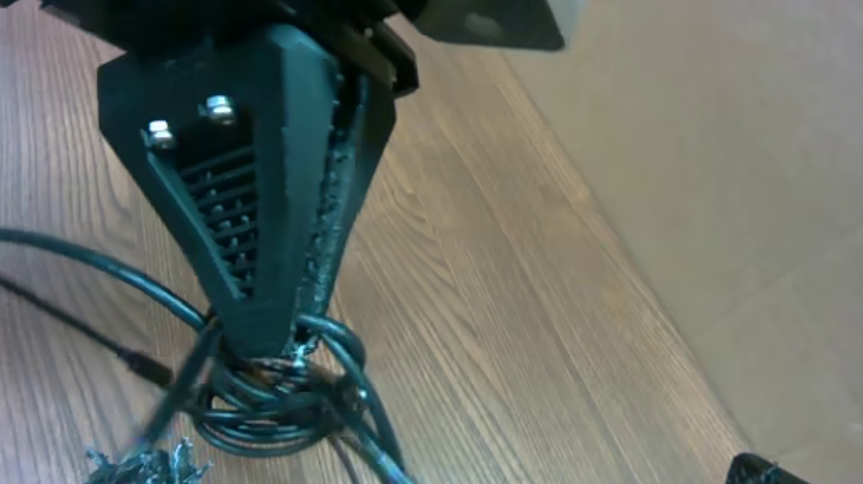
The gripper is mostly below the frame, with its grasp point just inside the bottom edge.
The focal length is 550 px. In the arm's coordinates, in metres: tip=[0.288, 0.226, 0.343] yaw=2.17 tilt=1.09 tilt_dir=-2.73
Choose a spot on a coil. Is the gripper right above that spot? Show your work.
Coil: at (265, 404)
Going straight down, the gripper lands: below the picture
Error right in the picture ≈ -0.036 m
Error up in the picture ≈ 0.031 m
Picture right, in the arm's axes = (cos(yaw), sin(yaw)) = (cos(2.17), sin(2.17)) = (-0.564, 0.826)
Picture up, in the arm's axes = (-sin(yaw), cos(yaw)) = (-0.826, -0.564)
Move = error right × picture right + error up × picture up = -0.036 × (-0.564, 0.826) + 0.031 × (-0.826, -0.564) = (-0.005, -0.047) m
Goal = tip + move = (0.288, 0.226) + (-0.005, -0.047) = (0.283, 0.179) m
Distance to move = √((-0.005)² + (-0.047)²) = 0.047 m
Lined up (within 0.02 m)? 0.047 ≥ 0.02, so no
